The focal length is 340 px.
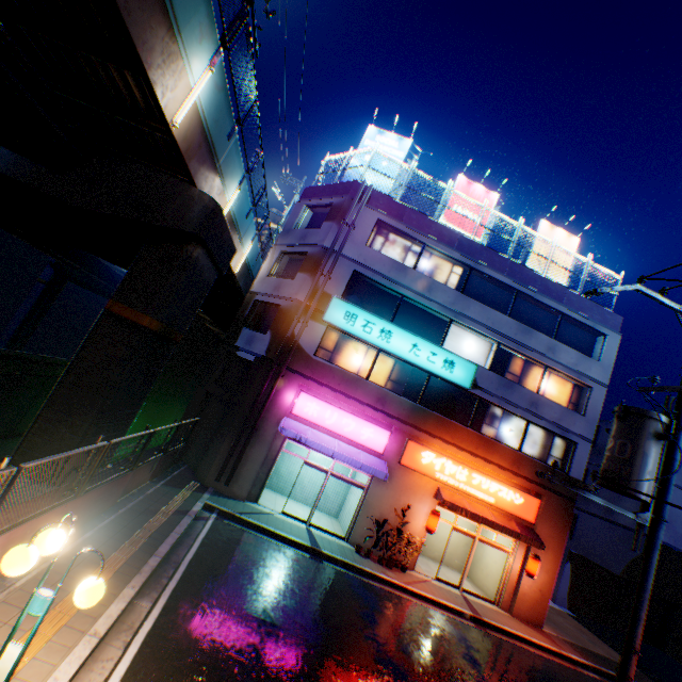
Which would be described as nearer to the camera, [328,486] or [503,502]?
[503,502]

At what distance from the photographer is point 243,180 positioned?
1370 centimetres

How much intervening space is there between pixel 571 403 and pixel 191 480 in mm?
18738

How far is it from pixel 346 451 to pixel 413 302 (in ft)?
25.6

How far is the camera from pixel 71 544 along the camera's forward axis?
7.23 meters

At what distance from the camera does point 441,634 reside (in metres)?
11.0

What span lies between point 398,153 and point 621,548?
2492cm

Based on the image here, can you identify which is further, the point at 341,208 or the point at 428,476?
the point at 341,208

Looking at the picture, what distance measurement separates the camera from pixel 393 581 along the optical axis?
13.0 m

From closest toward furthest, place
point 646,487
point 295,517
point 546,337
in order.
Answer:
point 646,487 → point 295,517 → point 546,337

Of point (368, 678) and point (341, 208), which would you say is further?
point (341, 208)

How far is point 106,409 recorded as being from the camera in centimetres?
1012

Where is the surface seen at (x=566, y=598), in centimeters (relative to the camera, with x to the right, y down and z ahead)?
(1368, 1562, 2070)

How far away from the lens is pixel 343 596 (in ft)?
34.9

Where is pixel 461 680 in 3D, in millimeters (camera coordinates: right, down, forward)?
(3217, 9028, 9070)

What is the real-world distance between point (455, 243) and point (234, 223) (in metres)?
10.9

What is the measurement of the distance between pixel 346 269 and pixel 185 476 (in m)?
11.4

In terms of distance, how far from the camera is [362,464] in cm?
1454

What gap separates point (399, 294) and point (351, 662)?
1344 cm

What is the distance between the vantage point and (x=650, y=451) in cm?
626

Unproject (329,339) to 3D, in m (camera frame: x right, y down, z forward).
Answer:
(-0.54, -0.08, 16.39)

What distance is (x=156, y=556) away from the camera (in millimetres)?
8062

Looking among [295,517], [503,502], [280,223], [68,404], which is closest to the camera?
[68,404]
